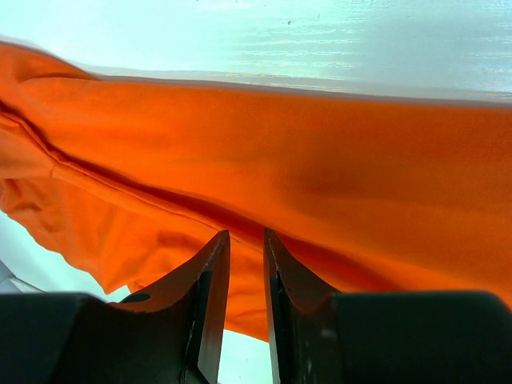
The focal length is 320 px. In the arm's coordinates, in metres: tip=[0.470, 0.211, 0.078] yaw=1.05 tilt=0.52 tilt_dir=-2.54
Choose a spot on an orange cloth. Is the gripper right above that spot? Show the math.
Orange cloth: at (386, 195)
Going straight down, the gripper lands at: (275, 196)
Offset right in the image ≈ 0.054 m
Offset up in the image ≈ 0.016 m
Image right, in the arm's axes = (cos(yaw), sin(yaw)) = (cos(1.05), sin(1.05)) = (0.498, 0.867)
Image up, in the arm's axes = (-sin(yaw), cos(yaw)) = (-0.867, 0.498)
Move = offset right * image right + offset up * image up = 0.054 * (0.498, 0.867) + 0.016 * (-0.867, 0.498) = (0.013, 0.055) m
Goal = tip + move = (0.470, 0.211) + (0.013, 0.055) = (0.483, 0.266) m
Length of the move = sqrt(0.013^2 + 0.055^2) = 0.057 m
Lined up (within 0.02 m)? 0.057 >= 0.02, so no
